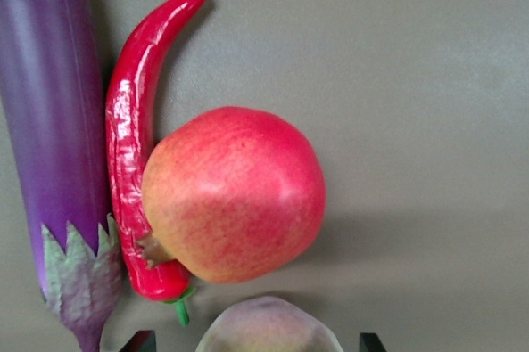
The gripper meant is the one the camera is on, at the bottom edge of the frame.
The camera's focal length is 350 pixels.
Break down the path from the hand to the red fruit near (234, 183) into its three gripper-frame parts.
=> 0.7 centimeters to the left, 7.5 centimeters up, 3.0 centimeters back
